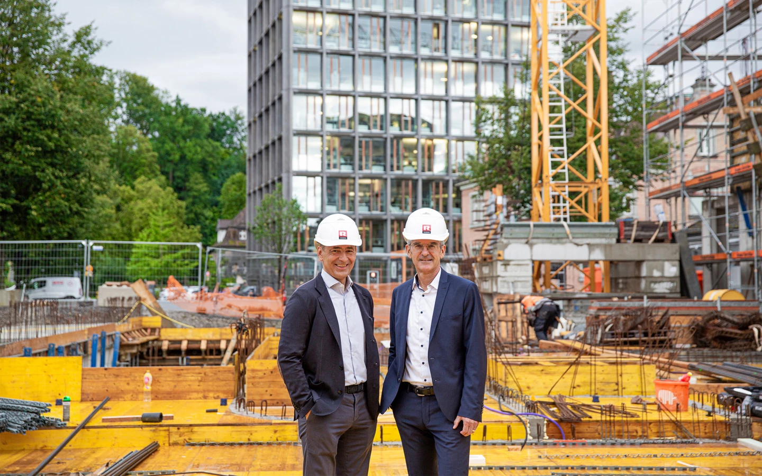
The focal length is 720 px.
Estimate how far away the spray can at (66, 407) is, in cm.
987.5
